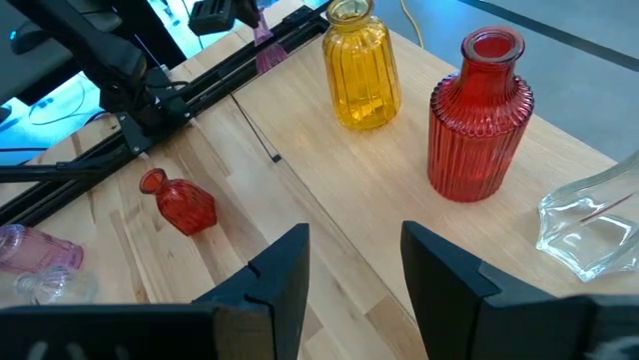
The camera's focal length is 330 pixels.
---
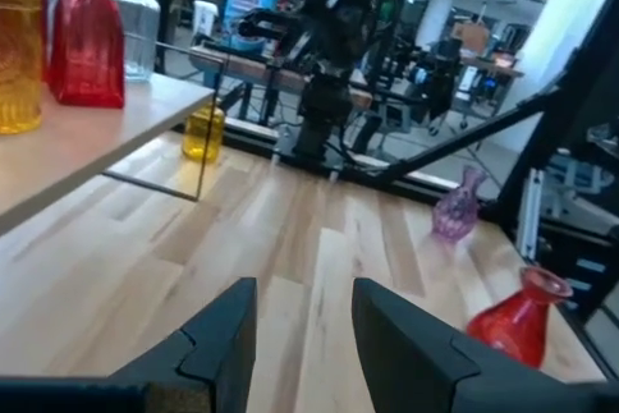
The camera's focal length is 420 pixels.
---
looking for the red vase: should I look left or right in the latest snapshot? left
